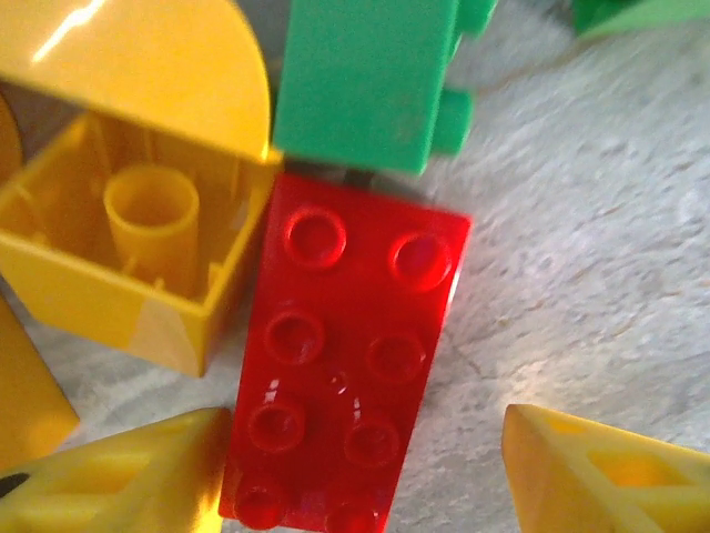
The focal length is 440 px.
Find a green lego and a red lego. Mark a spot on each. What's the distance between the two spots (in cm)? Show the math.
Green lego: at (361, 78), depth: about 5.1 cm
Red lego: at (345, 355), depth: about 7.1 cm
Offset in the image plane: about 3.7 cm
Depth offset = 7.1 - 5.1 = 2.0 cm
Total distance = sqrt(offset in the image plane^2 + depth offset^2) = sqrt(3.7^2 + 2.0^2) = 4.2 cm
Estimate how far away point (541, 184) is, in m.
0.086
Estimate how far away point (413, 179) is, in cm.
8.5
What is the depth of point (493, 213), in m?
0.087
